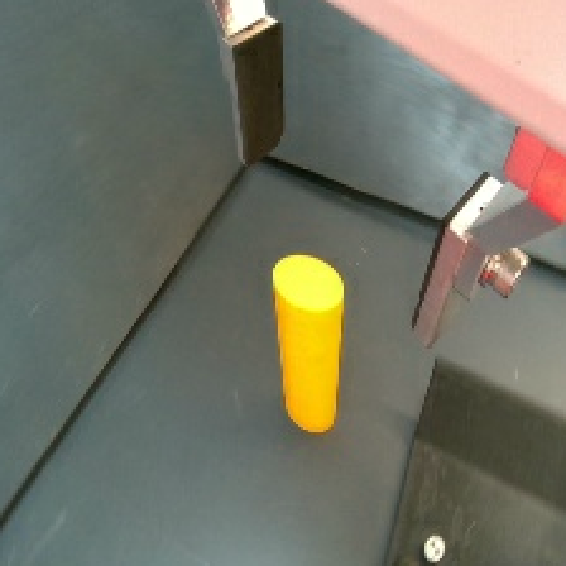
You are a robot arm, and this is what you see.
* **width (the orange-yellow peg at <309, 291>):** 1 in
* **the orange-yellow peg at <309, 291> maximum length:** 4 in
